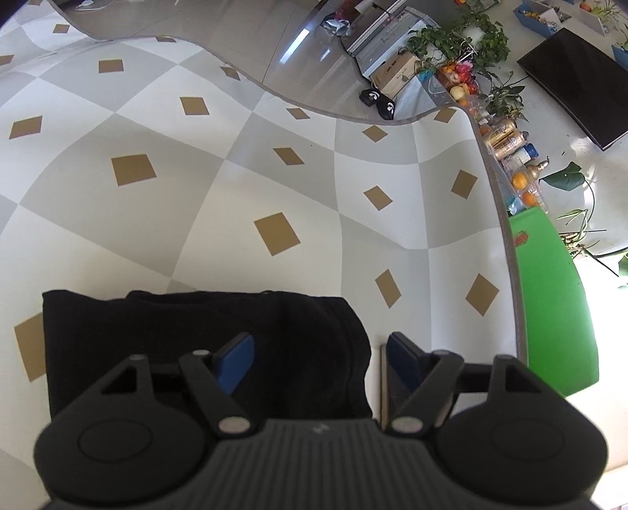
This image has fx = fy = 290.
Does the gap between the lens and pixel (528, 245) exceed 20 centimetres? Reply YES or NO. YES
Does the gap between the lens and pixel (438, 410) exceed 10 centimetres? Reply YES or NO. NO
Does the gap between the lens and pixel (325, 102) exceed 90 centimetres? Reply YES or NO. YES
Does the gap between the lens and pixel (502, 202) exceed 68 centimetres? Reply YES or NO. NO
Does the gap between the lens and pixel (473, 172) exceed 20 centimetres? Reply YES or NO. YES
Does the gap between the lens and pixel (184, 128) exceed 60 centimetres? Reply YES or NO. NO
